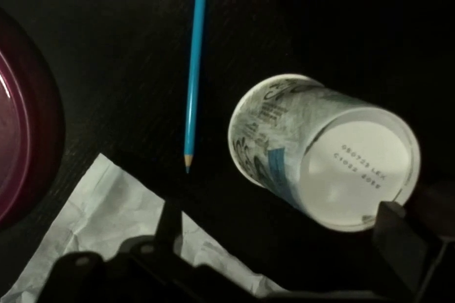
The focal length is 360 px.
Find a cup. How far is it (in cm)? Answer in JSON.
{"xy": [356, 171], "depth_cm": 16.7}
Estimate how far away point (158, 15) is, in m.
0.242
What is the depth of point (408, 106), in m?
0.276
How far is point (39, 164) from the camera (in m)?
0.250
